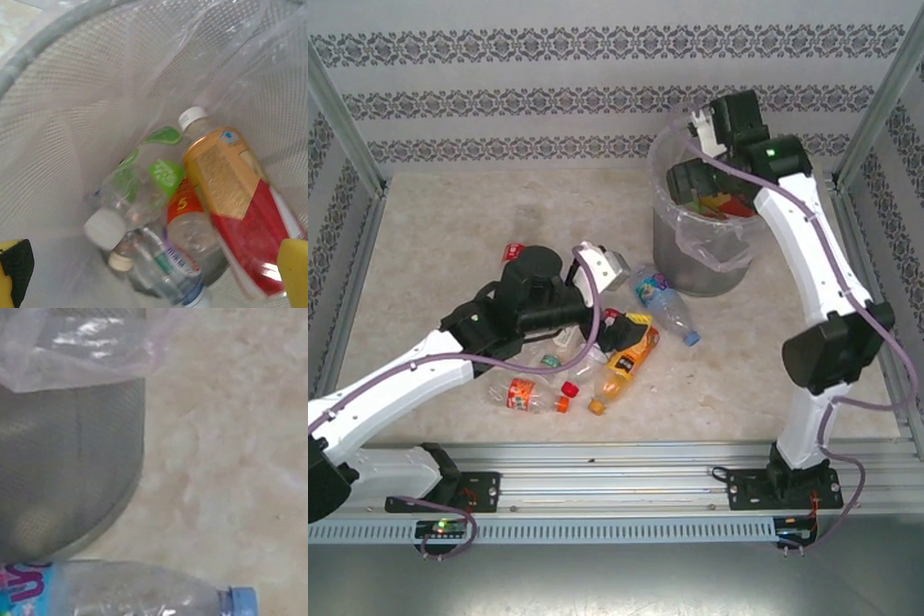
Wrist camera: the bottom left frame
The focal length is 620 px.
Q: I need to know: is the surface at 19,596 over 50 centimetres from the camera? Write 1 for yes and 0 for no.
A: 0
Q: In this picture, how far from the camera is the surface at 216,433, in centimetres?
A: I'd estimate 50.5 centimetres.
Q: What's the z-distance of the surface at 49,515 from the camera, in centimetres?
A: Its depth is about 39.7 centimetres.
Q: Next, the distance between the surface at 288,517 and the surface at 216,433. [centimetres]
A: Estimated: 9.7 centimetres.
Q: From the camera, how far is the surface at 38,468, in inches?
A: Looks like 14.2 inches.
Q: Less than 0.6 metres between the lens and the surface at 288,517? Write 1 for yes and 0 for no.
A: 1
